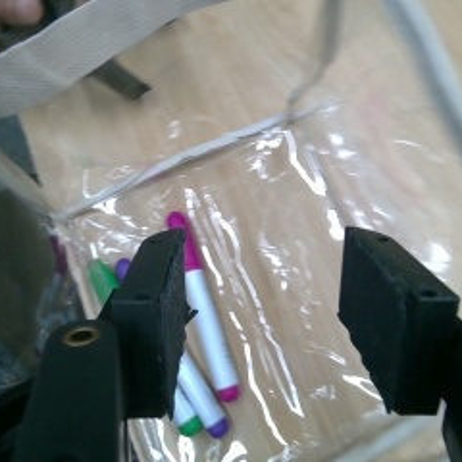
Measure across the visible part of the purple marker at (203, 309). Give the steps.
Actual span ≈ 13.8 cm
Endpoints: (174, 212), (231, 399)
Span in the image = √((231 - 174)² + (399 - 212)²) = 195 px
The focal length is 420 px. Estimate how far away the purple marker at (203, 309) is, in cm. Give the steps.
Depth = focal length × actual span / span in the image = 420 × 13.8 / 195 = 29.7 cm
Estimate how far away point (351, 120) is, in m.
0.340
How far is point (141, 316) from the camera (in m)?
0.072
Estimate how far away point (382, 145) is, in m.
0.334
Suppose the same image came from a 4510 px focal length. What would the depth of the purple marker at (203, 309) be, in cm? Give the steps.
Depth = focal length × actual span / span in the image = 4510 × 13.8 / 195 = 319.2 cm
